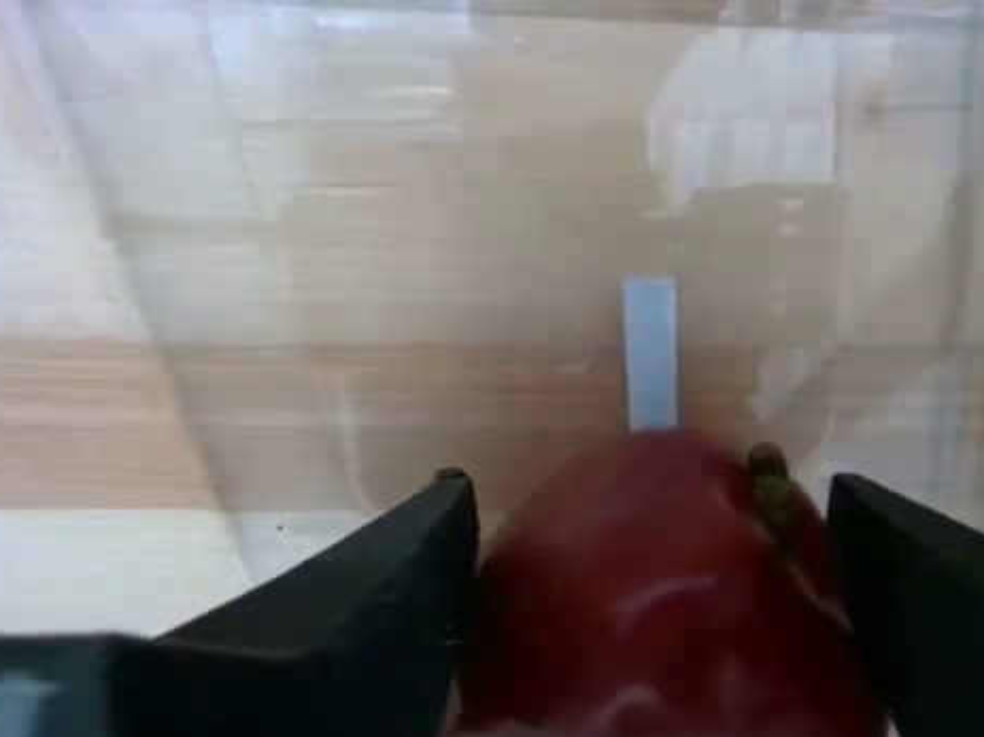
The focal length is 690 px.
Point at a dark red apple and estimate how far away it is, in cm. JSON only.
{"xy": [659, 648], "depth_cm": 8.3}
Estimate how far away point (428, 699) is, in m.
0.08
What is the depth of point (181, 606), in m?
0.14
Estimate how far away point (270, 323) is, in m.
0.12
